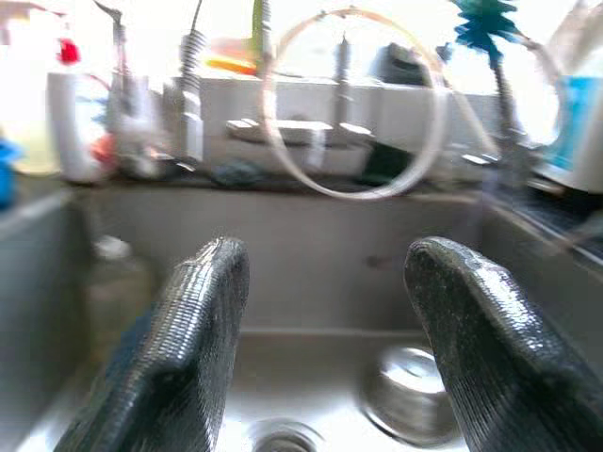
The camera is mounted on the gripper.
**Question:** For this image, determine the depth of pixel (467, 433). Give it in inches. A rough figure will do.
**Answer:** The depth is 3 inches.

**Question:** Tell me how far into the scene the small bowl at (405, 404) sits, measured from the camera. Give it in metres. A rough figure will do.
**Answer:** 0.43 metres.

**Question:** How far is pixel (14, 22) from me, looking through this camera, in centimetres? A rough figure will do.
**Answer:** It's roughly 44 centimetres from the lens.

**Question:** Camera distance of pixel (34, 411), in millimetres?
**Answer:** Its depth is about 385 millimetres.

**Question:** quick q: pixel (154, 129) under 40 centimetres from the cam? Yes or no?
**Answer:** no

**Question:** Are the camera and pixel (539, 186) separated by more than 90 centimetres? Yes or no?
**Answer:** no

